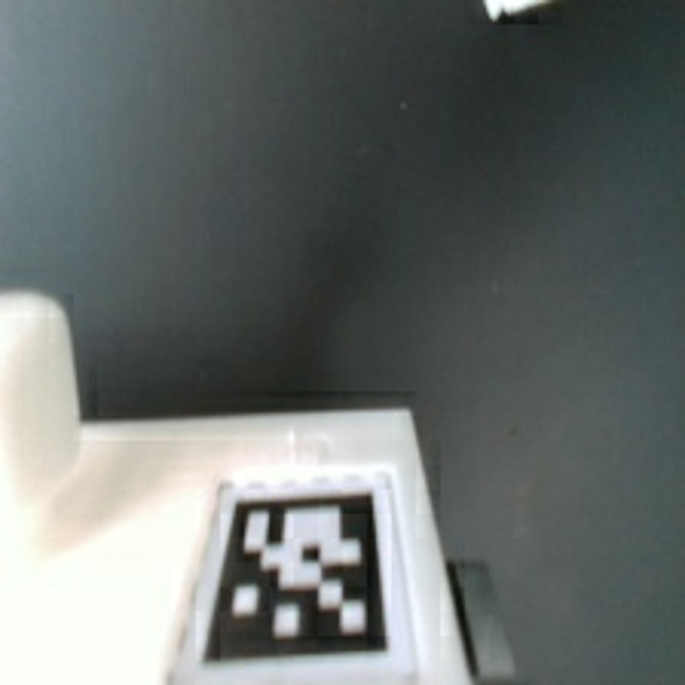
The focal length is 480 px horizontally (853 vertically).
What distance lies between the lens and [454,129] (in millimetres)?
111

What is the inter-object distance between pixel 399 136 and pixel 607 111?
0.156ft

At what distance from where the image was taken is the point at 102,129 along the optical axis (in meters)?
0.110

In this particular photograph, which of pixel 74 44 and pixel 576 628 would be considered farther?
pixel 576 628

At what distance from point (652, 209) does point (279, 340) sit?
9.1cm

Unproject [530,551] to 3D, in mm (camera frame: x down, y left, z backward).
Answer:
(32, -49, -129)

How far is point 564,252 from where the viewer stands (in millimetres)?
116

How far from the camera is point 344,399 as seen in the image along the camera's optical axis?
12.1 centimetres

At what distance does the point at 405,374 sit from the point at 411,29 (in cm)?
4.6

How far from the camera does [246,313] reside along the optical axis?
11.7cm

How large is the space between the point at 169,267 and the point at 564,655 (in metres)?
0.120

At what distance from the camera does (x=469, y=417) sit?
123mm

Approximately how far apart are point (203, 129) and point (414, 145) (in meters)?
0.048

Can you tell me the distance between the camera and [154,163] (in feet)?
0.365

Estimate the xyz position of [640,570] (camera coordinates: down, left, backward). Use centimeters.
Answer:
(3.5, -7.9, -13.1)

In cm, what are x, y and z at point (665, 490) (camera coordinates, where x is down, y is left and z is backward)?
(2.3, -8.3, -12.7)

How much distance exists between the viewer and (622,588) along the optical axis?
132 millimetres

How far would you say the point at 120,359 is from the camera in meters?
0.119

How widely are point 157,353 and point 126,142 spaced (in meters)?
0.029
